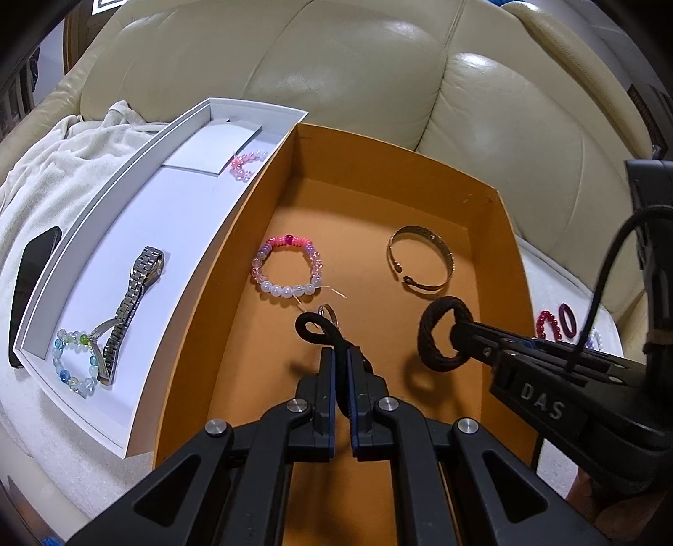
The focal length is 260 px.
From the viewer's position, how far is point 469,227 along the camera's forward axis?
248 millimetres

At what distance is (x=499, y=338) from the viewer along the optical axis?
11.7cm

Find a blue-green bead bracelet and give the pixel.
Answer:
[75, 363]

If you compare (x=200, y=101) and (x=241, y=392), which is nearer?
(x=241, y=392)

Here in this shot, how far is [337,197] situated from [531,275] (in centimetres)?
26.8

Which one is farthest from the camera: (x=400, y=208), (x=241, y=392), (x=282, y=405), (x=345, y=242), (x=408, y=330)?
(x=400, y=208)

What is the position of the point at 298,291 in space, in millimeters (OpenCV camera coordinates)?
(-25, 2, 172)

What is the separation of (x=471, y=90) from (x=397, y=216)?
9.83 inches

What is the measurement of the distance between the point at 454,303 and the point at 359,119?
25.8 centimetres

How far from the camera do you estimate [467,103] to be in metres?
0.255

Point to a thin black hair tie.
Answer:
[313, 330]

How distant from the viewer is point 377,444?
6.7cm

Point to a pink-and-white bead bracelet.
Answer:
(288, 269)

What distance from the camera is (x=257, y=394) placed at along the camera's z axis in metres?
0.142

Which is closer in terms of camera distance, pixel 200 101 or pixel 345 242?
pixel 345 242

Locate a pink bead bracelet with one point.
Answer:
[246,166]

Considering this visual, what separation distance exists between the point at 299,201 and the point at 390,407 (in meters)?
0.188

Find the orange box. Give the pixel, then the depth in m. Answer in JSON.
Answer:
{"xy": [496, 234], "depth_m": 0.198}

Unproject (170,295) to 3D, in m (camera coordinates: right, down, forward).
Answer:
(-0.117, 0.005, 0.155)

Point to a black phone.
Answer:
(33, 269)

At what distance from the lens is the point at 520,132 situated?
0.797 ft

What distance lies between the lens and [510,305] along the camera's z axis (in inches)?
6.58

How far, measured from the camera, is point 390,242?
8.08 inches
